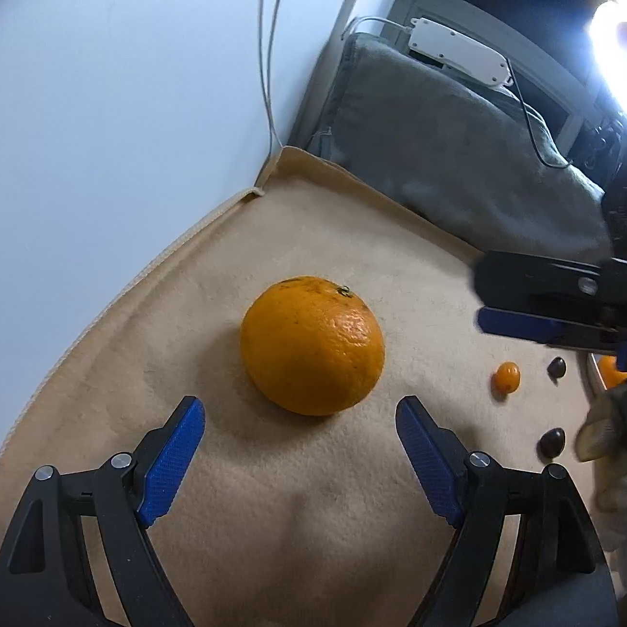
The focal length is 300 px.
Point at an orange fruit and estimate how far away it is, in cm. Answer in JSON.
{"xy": [310, 338], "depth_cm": 11.8}
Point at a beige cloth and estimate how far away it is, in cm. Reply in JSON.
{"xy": [294, 521], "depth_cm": 10.8}
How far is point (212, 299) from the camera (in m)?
0.175
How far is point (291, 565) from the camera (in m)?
0.094
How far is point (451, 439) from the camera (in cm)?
7.9
